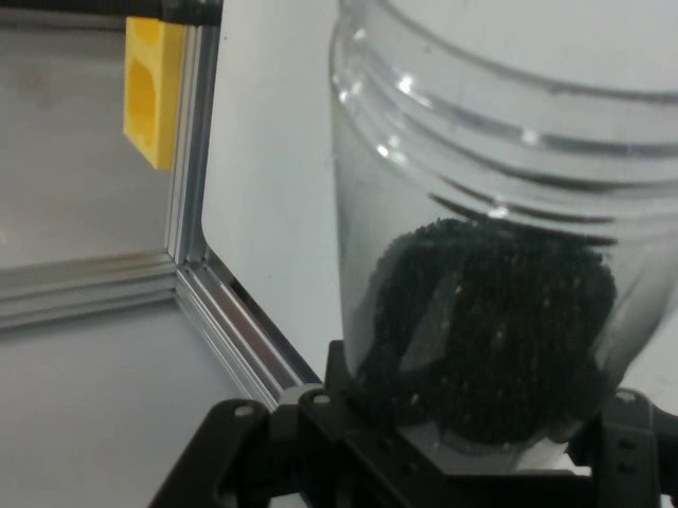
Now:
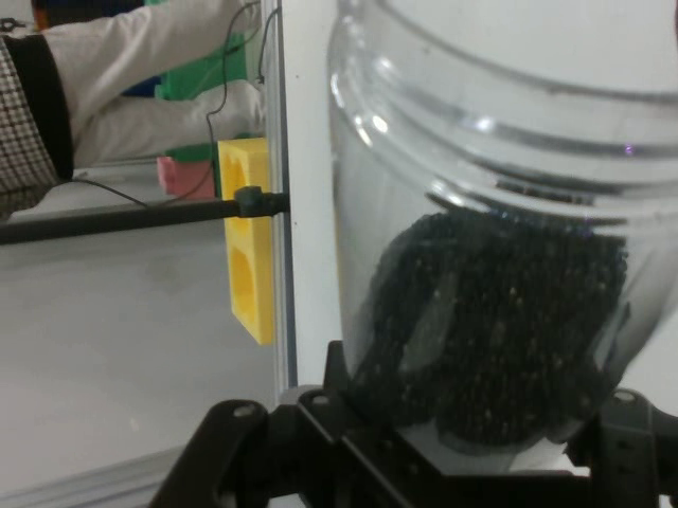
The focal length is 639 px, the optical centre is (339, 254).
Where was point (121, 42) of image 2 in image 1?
out of view
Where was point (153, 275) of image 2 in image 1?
[19, 84]
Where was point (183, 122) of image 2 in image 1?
out of view
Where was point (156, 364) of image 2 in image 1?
[26, 178]
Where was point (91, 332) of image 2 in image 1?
out of view
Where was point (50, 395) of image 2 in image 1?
out of view
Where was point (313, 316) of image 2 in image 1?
[232, 142]
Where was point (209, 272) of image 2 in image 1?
[85, 91]
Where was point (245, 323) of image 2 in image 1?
[139, 145]
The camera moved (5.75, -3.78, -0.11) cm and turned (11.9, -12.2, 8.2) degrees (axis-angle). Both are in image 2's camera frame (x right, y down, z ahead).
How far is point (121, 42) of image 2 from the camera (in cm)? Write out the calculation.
Match in image 1: out of view, so can't triangulate
Depth by eye ≈ 181.4 cm
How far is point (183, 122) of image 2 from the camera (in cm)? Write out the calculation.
Match in image 1: out of view, so can't triangulate
Depth by eye ≈ 195.4 cm
